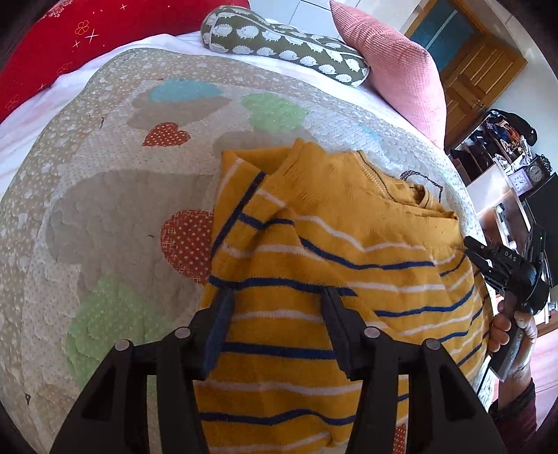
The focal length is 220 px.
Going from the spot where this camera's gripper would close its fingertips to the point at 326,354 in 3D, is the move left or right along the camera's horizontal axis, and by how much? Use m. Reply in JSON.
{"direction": "right", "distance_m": 0.028}

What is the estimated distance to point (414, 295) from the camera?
0.146 metres

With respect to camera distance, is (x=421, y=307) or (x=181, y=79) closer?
(x=421, y=307)

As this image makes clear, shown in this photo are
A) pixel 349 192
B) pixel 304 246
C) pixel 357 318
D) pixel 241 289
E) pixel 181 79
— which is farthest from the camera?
pixel 181 79

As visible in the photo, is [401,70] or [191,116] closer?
[191,116]

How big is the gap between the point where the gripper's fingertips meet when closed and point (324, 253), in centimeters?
4.3

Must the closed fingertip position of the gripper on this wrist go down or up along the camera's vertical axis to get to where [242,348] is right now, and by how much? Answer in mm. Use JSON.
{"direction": "down", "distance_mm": 25}

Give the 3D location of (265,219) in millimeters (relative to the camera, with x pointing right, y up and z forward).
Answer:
(-7, 10, 141)

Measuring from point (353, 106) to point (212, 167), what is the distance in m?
0.328

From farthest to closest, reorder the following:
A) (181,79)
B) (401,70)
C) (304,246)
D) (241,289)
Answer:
1. (401,70)
2. (181,79)
3. (304,246)
4. (241,289)

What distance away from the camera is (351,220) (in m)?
0.169

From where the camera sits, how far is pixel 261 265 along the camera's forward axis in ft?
0.396

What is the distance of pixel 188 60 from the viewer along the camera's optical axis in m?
0.235

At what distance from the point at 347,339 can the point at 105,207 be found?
7.17 inches

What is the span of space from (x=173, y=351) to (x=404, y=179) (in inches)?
13.87

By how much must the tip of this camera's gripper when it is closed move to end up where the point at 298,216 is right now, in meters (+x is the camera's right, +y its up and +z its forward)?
(0.015, 0.048, 0.021)

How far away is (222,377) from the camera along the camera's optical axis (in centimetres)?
9.5

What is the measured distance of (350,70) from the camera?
1.232ft

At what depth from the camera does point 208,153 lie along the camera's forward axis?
0.602 feet

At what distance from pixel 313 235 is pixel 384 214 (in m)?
0.089

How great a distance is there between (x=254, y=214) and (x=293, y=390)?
11.1 centimetres

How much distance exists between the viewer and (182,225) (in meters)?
0.148

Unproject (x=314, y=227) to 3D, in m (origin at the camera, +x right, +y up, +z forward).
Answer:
(0.027, 0.005, 0.152)

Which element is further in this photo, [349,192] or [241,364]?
[349,192]

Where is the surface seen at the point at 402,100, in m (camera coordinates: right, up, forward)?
(0.303, 0.325, 0.378)

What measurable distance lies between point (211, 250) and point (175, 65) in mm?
305

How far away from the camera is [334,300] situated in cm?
9.9
